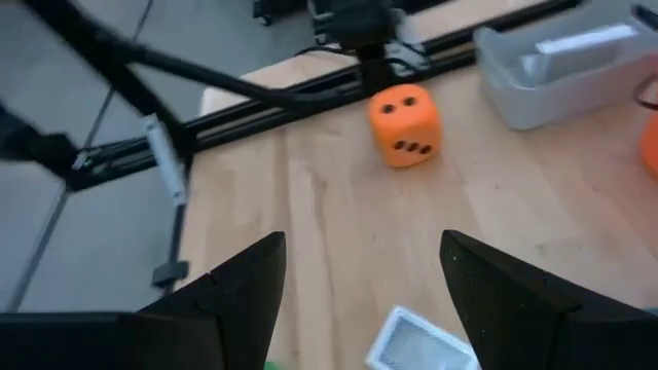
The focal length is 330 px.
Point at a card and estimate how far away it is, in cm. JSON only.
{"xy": [417, 344], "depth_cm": 32.8}
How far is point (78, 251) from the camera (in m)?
1.728
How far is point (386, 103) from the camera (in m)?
0.428
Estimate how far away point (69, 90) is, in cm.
278.8
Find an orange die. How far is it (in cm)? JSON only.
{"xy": [405, 125], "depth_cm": 40.4}
